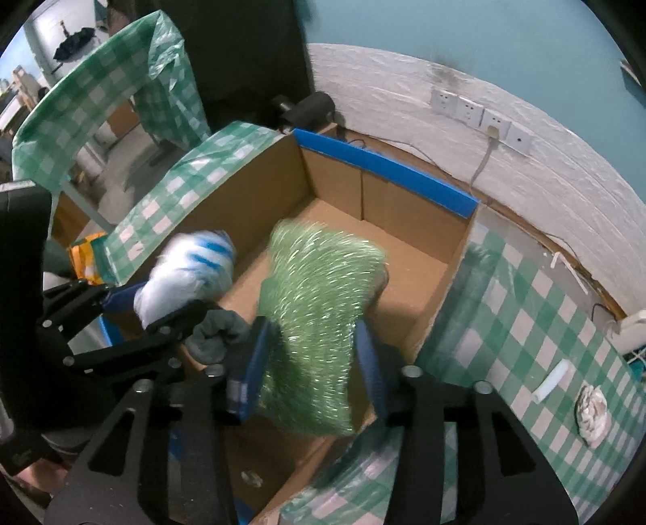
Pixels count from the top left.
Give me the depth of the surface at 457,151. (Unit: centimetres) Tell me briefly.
From the viewpoint of this photo, the surface at 457,151 is 66.4 cm away.
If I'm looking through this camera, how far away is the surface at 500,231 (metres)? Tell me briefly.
The surface at 500,231 has a depth from the camera of 0.655 m.
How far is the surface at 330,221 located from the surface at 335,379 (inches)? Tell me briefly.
The distance of the surface at 330,221 from the surface at 335,379 is about 9.5 in.
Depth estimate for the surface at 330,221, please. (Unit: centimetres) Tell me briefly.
The distance between the lens and the surface at 330,221 is 32.8 cm.
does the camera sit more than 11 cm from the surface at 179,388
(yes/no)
No.
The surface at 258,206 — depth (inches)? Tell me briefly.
The surface at 258,206 sits 11.5 in from the camera.
